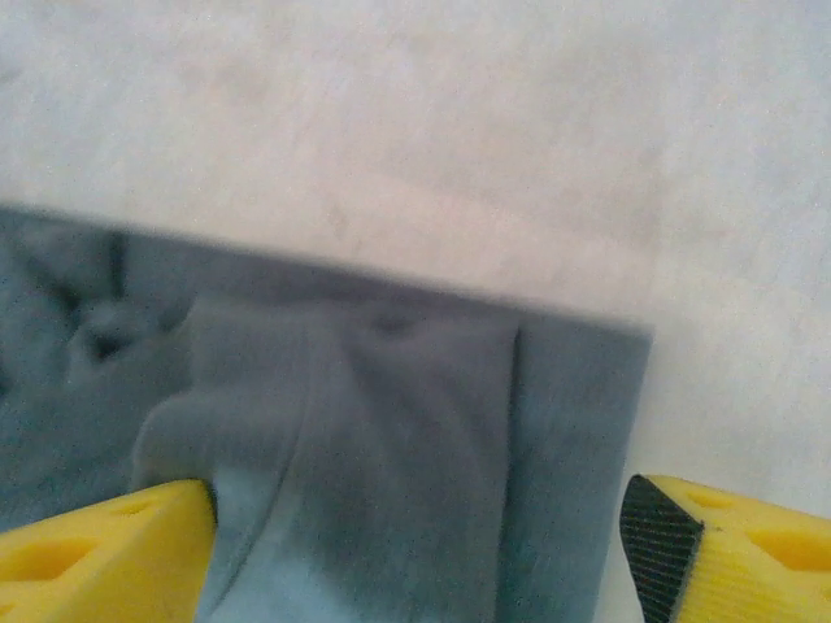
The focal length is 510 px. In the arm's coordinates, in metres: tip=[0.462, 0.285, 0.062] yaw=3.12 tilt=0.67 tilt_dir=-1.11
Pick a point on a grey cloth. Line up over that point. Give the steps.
Grey cloth: pixel (408, 451)
Spot straight below the gripper: (441, 488)
Offset right in the image: about -0.007 m
Offset up in the image: about 0.008 m
Image right, in the arm's axes = (cos(yaw), sin(yaw)) = (cos(3.12), sin(3.12)) = (-1.000, 0.022)
Image up, in the arm's axes = (-sin(yaw), cos(yaw)) = (-0.022, -1.000)
Move = offset right * image right + offset up * image up = -0.007 * (-1.000, 0.022) + 0.008 * (-0.022, -1.000) = (0.007, -0.008) m
Target = tip + move = (0.462, 0.285) + (0.007, -0.008) = (0.469, 0.277) m
Distance to move = sqrt(0.007^2 + (-0.008)^2) = 0.011 m
Lined up before the move (within 0.02 m)? 0.011 < 0.02, so yes
